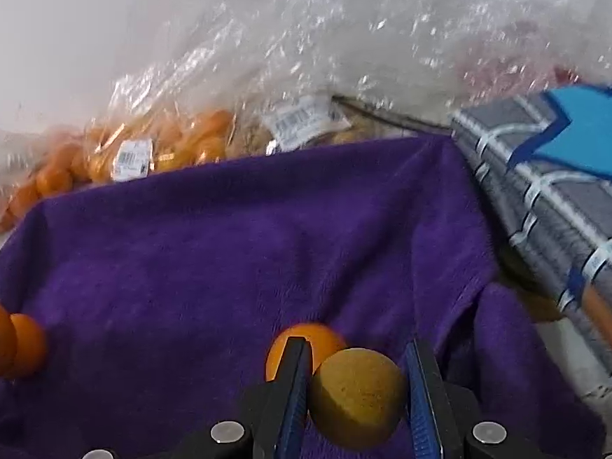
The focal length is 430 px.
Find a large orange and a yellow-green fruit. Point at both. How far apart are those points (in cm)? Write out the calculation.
Large orange: pixel (324, 340), depth ≈ 15.2 cm
Yellow-green fruit: pixel (356, 398), depth ≈ 10.3 cm
Gap across the image ≈ 1.2 cm
Depth gap = 15.2 - 10.3 = 4.9 cm
Straight-line distance = √(gap across the image² + depth gap²) = √(1.2² + 4.9²) = 5.0 cm
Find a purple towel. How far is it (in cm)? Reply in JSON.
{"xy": [161, 287], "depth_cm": 23.3}
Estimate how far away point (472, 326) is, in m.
0.152
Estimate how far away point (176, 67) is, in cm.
35.7
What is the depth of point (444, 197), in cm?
21.3
